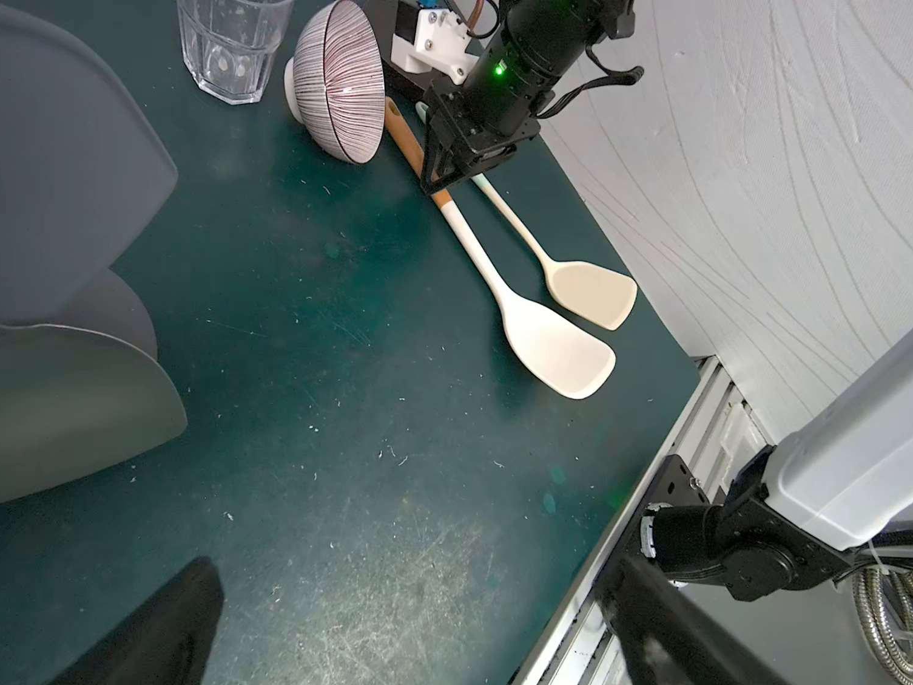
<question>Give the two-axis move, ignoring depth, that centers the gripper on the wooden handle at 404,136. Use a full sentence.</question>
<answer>For a straight-on approach to the wooden handle at 404,136, shift the end effector 12 mm to the left and 84 mm up.</answer>
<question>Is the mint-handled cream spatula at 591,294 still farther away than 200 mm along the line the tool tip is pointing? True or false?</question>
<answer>true</answer>
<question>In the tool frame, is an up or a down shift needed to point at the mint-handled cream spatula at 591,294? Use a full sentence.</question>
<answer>To aim directly at the mint-handled cream spatula at 591,294, the end effector must shift, in its own frame, down.</answer>
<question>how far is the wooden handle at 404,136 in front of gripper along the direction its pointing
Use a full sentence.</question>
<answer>The forward offset of the wooden handle at 404,136 from the gripper's fingertips along the tool axis is 387 mm.</answer>
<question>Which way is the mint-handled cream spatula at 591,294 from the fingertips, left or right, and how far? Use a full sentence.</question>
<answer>Centering the tool tip on the mint-handled cream spatula at 591,294 calls for a sideways translation of 187 mm to the right.</answer>
